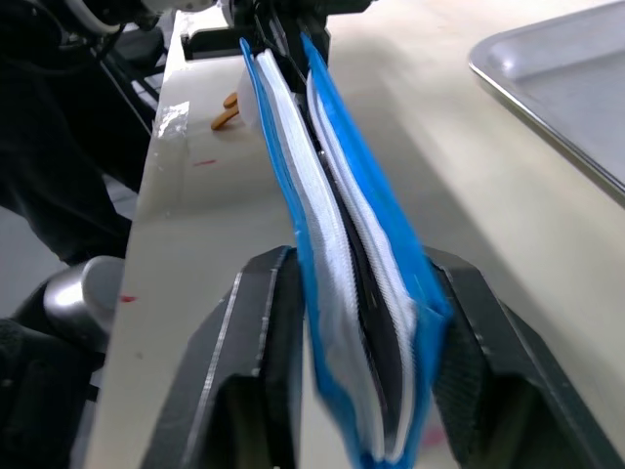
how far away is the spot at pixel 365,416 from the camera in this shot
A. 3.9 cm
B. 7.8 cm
B
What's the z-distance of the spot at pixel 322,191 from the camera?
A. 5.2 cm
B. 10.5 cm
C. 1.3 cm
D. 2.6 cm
B
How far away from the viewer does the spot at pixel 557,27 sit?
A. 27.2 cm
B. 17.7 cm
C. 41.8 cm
A
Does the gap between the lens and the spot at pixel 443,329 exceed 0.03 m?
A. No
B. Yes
B
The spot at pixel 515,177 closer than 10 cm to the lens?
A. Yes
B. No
B
